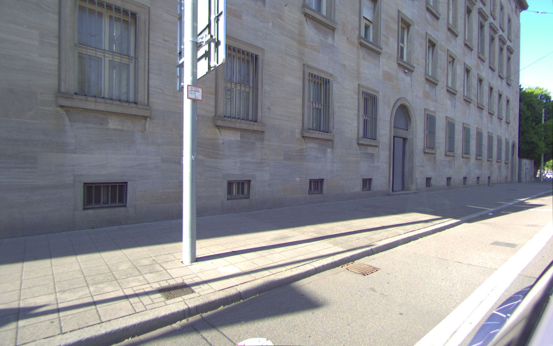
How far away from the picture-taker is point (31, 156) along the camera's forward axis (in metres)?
5.22

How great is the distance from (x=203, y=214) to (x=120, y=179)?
2.16m

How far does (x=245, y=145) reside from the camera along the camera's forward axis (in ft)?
27.1

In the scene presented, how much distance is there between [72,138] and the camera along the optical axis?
18.4ft

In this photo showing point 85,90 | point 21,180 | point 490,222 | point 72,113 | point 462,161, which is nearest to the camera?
point 21,180

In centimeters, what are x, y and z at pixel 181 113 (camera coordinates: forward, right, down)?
(704, -226, -133)

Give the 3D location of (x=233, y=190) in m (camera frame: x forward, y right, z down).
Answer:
(8.27, -1.15, 0.57)

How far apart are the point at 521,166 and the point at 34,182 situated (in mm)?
43483

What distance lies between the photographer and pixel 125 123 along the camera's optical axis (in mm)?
6234

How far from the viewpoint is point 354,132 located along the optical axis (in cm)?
1176

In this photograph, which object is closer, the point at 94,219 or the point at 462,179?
the point at 94,219

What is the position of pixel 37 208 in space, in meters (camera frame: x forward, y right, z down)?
(5.30, -4.37, 0.68)

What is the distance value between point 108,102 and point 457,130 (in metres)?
21.1

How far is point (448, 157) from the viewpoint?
61.0 feet

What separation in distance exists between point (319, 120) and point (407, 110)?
7042 millimetres

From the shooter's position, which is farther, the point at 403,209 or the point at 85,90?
the point at 403,209

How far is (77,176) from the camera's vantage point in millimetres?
5665

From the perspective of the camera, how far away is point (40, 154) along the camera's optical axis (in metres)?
5.30

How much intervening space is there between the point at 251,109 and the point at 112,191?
14.5 ft

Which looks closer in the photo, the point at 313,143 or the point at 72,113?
the point at 72,113

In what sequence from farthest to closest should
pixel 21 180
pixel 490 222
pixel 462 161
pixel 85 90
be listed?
1. pixel 462 161
2. pixel 490 222
3. pixel 85 90
4. pixel 21 180

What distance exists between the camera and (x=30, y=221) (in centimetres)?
523

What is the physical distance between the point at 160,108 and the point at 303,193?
533cm
